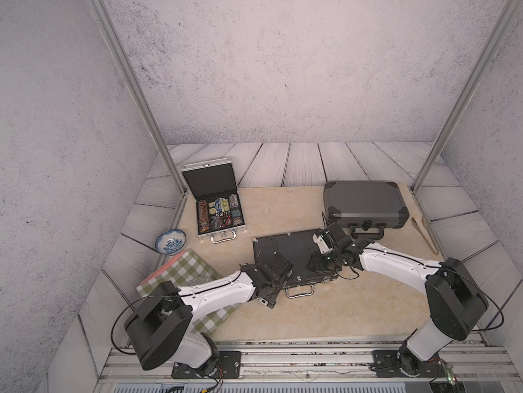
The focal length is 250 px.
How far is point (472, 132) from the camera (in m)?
0.899
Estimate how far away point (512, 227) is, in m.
0.741
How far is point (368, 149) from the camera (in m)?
1.110
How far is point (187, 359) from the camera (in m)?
0.568
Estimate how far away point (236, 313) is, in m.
0.849
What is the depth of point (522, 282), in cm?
71.7
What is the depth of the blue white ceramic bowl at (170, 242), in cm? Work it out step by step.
Actual span ≈ 10.2 cm
Endpoints: (170, 229), (170, 254)
Span in the image = 254 - 229 = 25 px
Distance from the camera = focal length · actual span / span in the image = 250 · 10.2 / 25 = 102.0 cm
